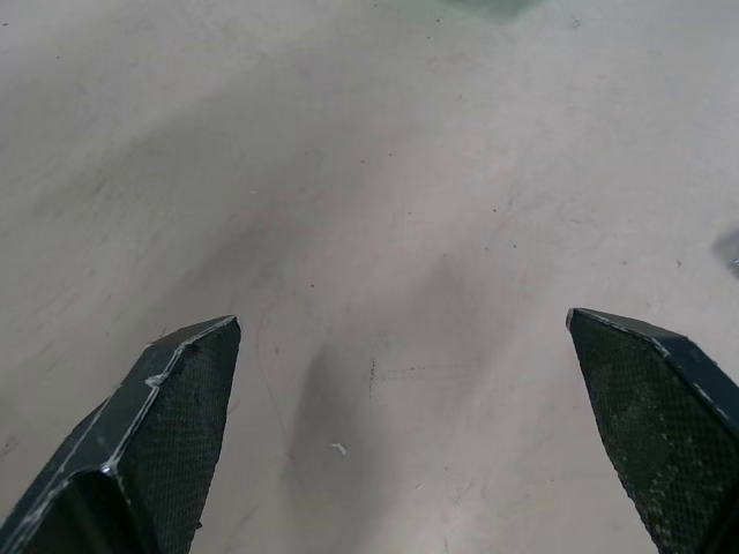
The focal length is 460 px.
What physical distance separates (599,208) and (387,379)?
0.102 metres

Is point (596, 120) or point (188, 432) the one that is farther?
point (596, 120)

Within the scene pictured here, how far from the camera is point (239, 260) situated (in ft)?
0.472

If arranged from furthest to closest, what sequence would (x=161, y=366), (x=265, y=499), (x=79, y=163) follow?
(x=79, y=163) → (x=265, y=499) → (x=161, y=366)

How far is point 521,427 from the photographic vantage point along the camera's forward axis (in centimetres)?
12.7

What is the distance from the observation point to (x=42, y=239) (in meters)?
0.141

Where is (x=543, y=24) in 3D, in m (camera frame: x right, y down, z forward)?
(0.083, -0.117, 0.209)

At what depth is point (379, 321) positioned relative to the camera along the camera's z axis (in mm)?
139

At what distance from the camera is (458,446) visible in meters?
0.124

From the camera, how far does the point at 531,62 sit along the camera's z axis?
0.647 feet

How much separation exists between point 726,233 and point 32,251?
23.7cm

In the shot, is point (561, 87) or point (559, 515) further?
point (561, 87)

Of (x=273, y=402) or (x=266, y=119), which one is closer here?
(x=273, y=402)

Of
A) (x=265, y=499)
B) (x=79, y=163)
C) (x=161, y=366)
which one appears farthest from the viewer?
(x=79, y=163)

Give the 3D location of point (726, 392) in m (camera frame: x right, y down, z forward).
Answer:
(0.051, 0.016, 0.063)

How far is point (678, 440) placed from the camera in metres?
0.067

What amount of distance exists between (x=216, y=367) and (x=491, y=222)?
109 mm

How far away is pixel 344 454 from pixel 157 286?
74 mm

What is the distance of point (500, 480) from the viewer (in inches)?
4.75

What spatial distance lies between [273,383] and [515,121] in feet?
0.449

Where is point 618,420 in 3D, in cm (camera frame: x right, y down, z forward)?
(4.6, 2.6, 8.2)

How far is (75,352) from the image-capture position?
12.6 cm

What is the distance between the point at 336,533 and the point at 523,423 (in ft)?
0.192
